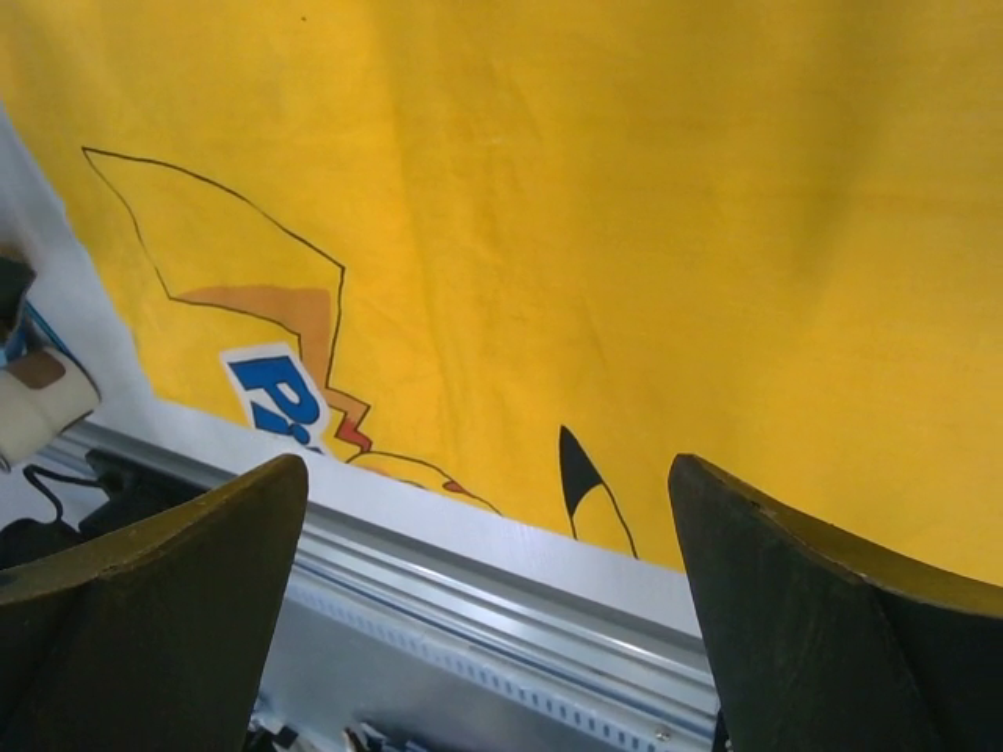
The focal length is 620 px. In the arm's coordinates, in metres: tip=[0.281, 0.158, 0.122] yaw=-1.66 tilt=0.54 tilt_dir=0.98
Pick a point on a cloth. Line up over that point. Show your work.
Cloth: pixel (510, 254)
Where the gripper would land: (622, 287)
Error right in the image ≈ -0.046 m
Error up in the image ≈ 0.003 m
Image right, in the arm's axes = (cos(yaw), sin(yaw)) = (cos(-1.66), sin(-1.66)) = (-0.089, -0.996)
Image up, in the arm's axes = (-sin(yaw), cos(yaw)) = (0.996, -0.089)
Move = error right · image right + error up · image up = -0.046 · (-0.089, -0.996) + 0.003 · (0.996, -0.089) = (0.007, 0.046) m
Goal = tip + move = (0.281, 0.158) + (0.007, 0.046) = (0.288, 0.204) m
Distance to move = √(0.007² + 0.046²) = 0.047 m
Lined up already (within 0.02 m)? 0.047 ≥ 0.02, so no
